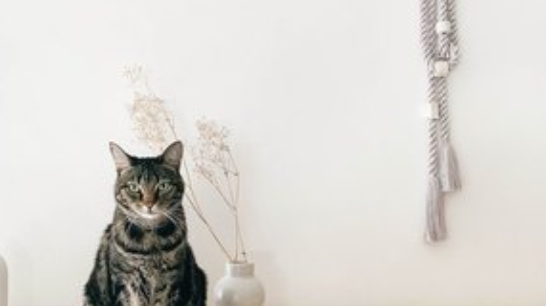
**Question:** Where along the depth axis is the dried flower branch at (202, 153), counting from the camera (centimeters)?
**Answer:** 150.0 cm, roughly.

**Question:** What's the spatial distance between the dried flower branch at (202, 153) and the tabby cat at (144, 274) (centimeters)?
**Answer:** Roughly 39.1 cm.

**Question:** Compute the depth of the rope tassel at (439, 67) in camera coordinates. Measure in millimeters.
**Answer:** Depth: 1482 mm.

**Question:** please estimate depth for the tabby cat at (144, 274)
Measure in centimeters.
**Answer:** Its depth is about 117.1 cm.

